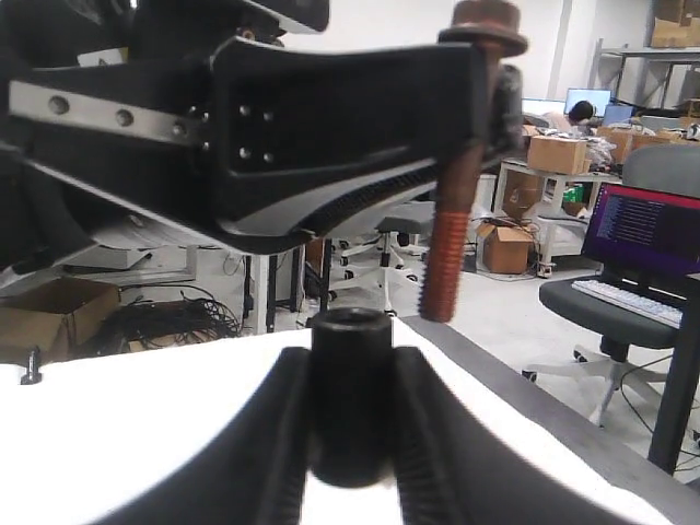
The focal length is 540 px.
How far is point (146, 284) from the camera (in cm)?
288.4
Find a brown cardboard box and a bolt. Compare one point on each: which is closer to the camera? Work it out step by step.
Brown cardboard box: at (560, 155), depth ≈ 327.4 cm
Bolt: at (59, 106), depth ≈ 13.7 cm
Comparison: 13.7 < 327.4
Answer: bolt
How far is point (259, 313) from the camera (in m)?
2.06
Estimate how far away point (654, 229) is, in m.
2.02
